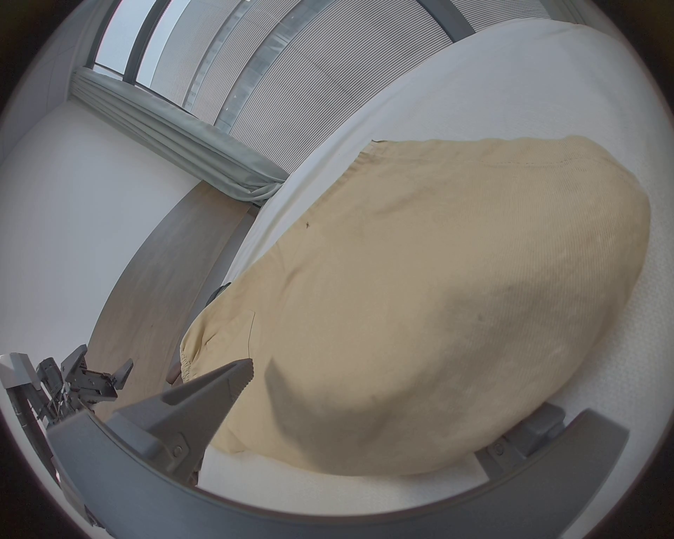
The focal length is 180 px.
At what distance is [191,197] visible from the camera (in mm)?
879

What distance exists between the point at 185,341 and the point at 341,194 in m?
0.353

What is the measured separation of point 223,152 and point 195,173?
10.15 inches

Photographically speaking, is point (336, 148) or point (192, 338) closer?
point (192, 338)

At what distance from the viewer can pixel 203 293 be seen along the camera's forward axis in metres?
0.771

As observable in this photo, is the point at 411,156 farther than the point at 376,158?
No

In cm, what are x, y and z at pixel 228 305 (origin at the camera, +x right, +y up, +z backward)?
(-16.3, -5.3, -24.7)

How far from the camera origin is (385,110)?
0.948ft

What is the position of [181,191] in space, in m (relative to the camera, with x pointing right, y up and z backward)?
(-0.974, 0.495, -0.873)

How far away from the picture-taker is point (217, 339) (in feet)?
0.777

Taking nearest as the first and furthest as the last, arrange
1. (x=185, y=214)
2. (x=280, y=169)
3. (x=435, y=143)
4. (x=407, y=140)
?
(x=435, y=143)
(x=407, y=140)
(x=185, y=214)
(x=280, y=169)

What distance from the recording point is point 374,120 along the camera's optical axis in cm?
30.1

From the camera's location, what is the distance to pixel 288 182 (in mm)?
860

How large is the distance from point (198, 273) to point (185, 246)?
16.8cm

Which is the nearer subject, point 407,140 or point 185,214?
point 407,140

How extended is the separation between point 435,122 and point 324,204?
0.151 metres

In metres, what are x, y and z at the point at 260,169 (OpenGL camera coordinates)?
(-0.466, 0.619, -0.989)

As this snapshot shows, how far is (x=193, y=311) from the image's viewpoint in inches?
27.96

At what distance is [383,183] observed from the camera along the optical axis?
0.142 m

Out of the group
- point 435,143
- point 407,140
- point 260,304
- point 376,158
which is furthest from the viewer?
point 260,304

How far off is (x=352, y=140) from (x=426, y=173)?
0.294 m

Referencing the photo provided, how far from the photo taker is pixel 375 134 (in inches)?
9.50

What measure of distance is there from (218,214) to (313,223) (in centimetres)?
107.7
